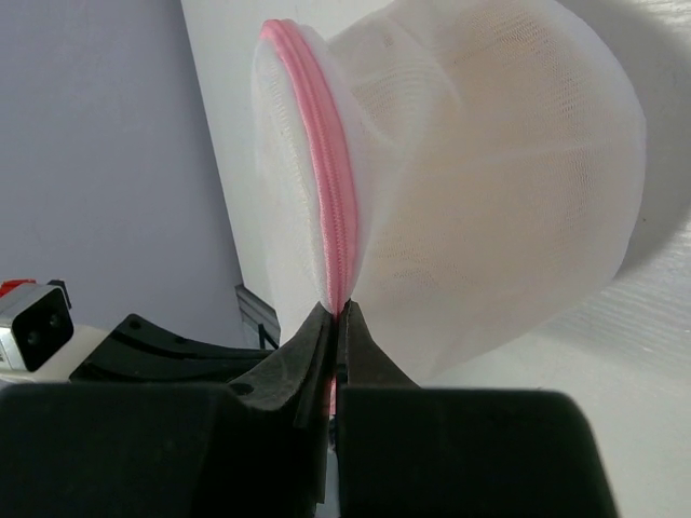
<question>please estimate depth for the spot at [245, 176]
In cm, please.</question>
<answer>59 centimetres</answer>
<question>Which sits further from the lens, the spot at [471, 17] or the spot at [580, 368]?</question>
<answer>The spot at [580, 368]</answer>
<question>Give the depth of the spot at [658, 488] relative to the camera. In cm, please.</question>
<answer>24 centimetres</answer>
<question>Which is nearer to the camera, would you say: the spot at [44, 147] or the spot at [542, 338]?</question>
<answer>The spot at [542, 338]</answer>
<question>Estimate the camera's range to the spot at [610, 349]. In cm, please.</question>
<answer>23 centimetres</answer>
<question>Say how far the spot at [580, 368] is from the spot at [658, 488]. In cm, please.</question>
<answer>7 centimetres</answer>
